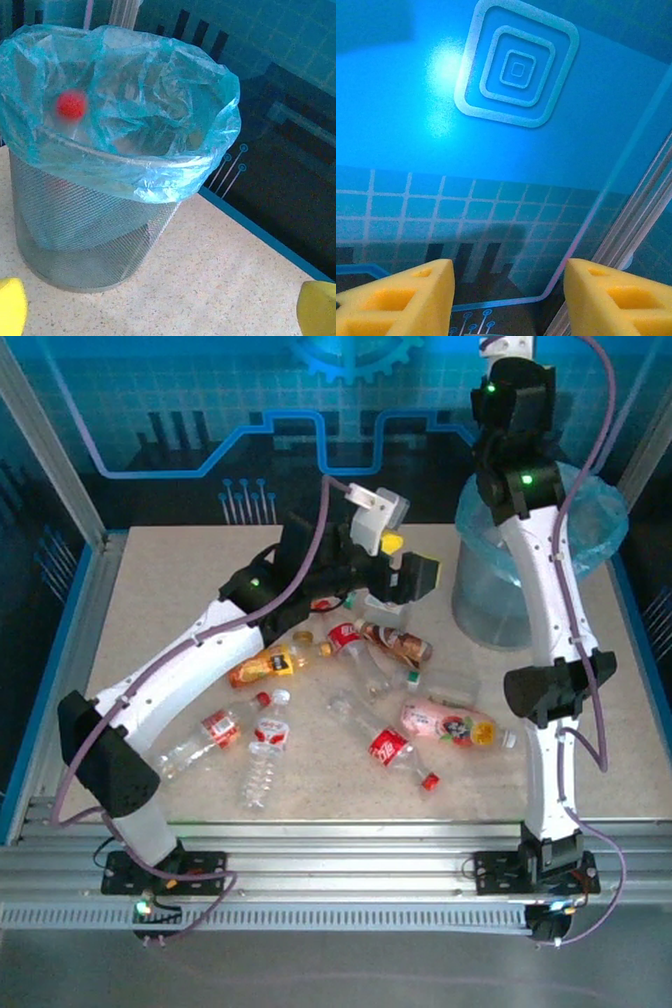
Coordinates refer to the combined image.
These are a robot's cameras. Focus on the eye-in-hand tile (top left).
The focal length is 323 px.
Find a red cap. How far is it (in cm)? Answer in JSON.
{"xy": [70, 105], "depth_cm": 40.5}
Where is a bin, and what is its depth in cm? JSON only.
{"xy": [98, 230], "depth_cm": 34.7}
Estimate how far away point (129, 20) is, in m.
0.644
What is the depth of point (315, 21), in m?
0.479
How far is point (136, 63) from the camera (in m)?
0.404
